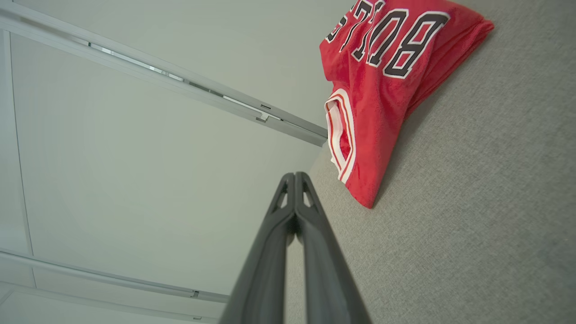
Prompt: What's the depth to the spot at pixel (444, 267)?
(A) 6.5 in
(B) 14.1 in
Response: A

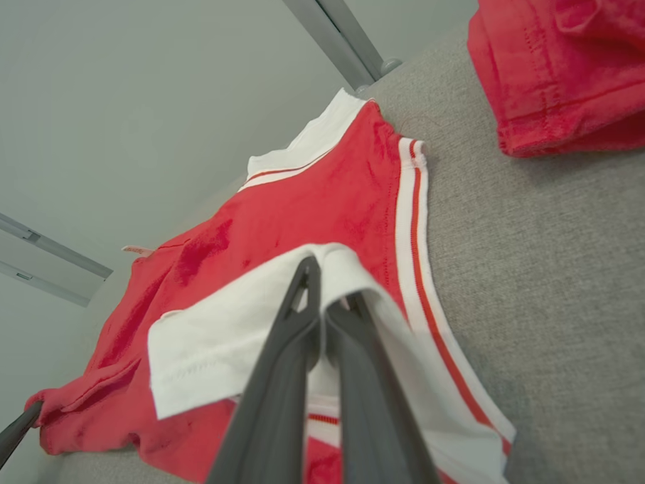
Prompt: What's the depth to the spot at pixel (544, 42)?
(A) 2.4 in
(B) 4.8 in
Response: B

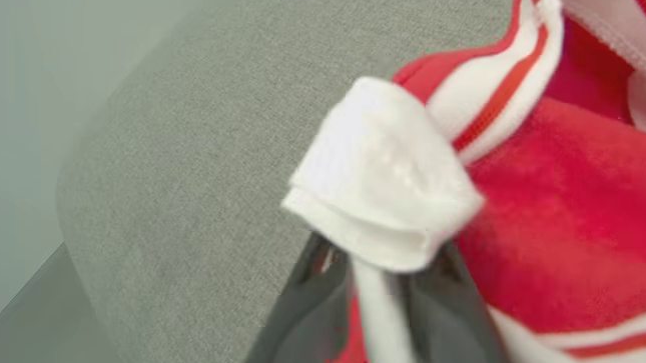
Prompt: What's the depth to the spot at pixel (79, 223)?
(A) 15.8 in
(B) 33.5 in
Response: A

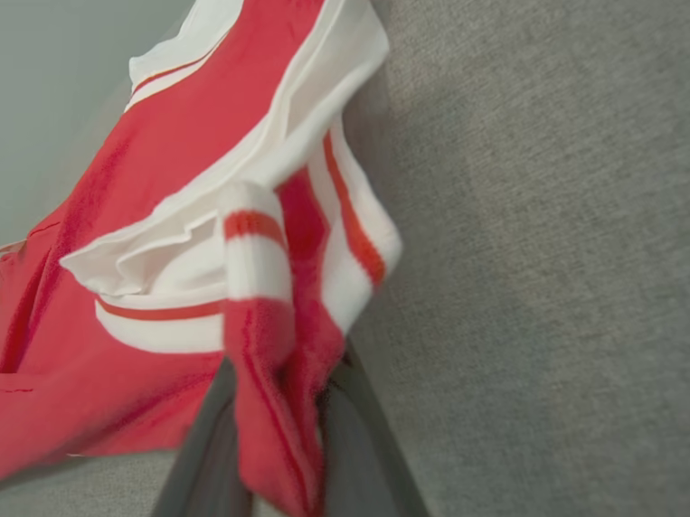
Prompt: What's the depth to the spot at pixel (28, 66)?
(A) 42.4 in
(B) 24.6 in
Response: B

